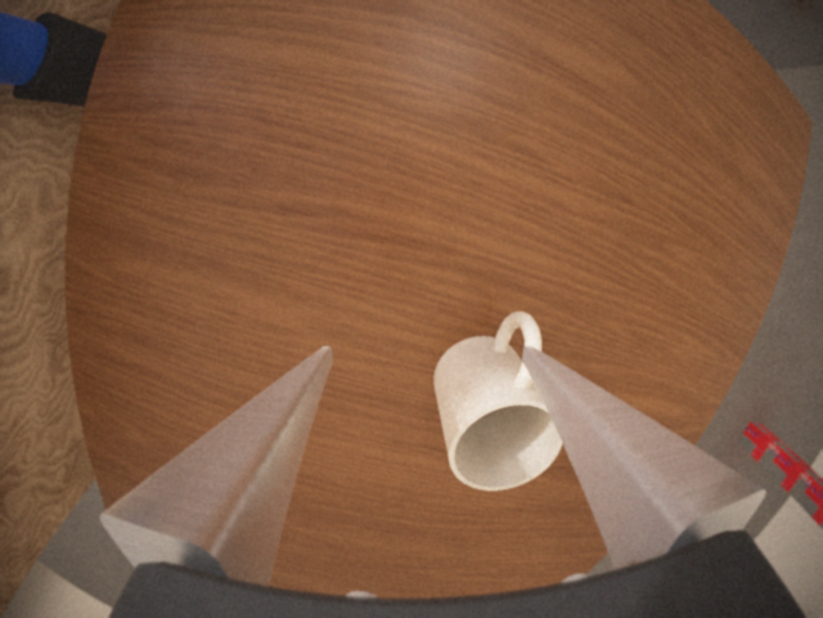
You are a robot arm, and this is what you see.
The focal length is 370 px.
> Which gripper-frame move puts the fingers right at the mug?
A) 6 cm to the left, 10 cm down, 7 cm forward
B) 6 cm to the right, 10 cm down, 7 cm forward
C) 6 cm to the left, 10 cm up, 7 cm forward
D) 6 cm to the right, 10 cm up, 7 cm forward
B) 6 cm to the right, 10 cm down, 7 cm forward
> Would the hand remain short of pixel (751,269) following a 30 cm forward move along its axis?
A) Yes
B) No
B) No
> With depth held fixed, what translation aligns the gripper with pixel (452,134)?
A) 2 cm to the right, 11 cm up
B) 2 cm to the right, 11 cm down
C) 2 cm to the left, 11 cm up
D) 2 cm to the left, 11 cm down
A) 2 cm to the right, 11 cm up
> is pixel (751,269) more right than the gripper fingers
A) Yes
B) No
A) Yes
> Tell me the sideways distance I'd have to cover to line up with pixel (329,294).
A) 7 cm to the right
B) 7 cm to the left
B) 7 cm to the left
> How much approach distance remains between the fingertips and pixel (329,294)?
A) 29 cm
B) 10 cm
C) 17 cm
B) 10 cm
